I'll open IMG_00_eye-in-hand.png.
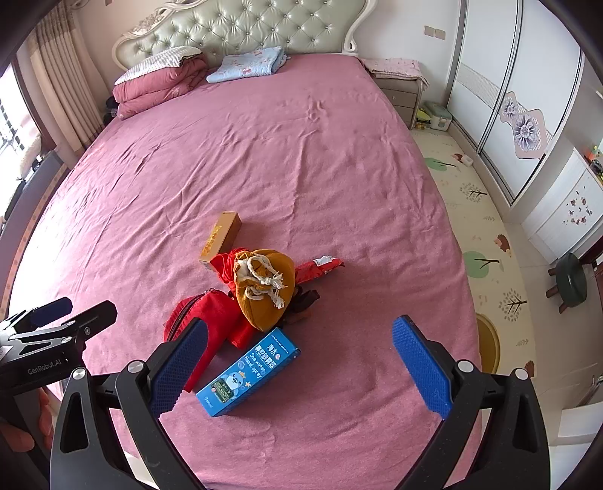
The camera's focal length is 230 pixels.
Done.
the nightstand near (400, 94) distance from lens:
1270 mm
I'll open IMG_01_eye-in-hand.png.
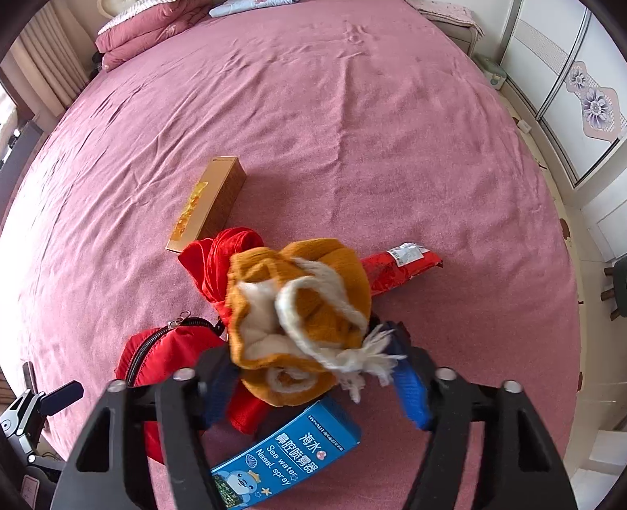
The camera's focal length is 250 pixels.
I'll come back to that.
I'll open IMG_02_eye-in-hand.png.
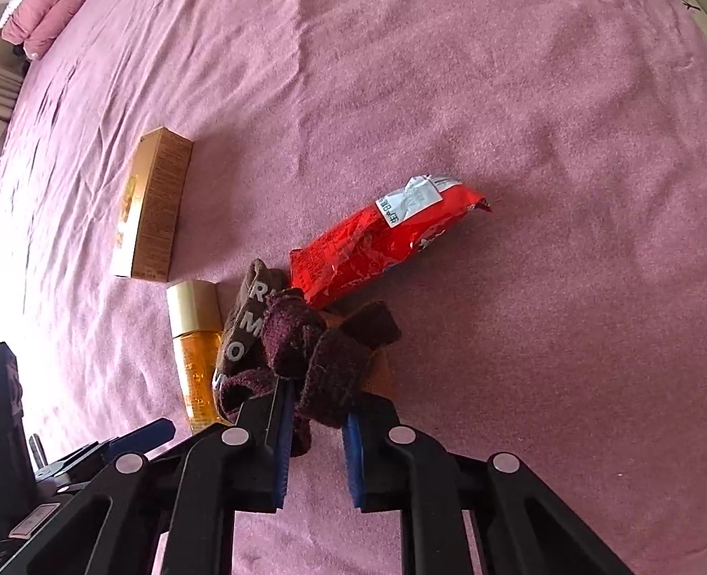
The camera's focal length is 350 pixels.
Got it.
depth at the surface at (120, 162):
303 mm
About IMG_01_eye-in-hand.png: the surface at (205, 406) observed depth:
65 mm
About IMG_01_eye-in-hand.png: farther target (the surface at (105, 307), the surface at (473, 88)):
The surface at (473, 88)
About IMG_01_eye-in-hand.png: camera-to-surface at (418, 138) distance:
290 mm
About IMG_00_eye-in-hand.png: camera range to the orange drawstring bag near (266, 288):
272 mm
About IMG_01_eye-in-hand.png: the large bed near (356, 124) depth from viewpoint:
303 mm
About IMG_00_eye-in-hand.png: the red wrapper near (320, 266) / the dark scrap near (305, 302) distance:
84 mm
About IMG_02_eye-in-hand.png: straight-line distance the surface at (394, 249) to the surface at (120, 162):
337 mm
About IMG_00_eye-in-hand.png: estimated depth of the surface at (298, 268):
397 mm
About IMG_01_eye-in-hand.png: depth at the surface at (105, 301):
244 mm
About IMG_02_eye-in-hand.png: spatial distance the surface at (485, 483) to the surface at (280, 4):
355 mm
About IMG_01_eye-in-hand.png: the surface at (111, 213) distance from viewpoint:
298 mm
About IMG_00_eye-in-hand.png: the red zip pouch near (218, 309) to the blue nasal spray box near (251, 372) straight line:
105 mm
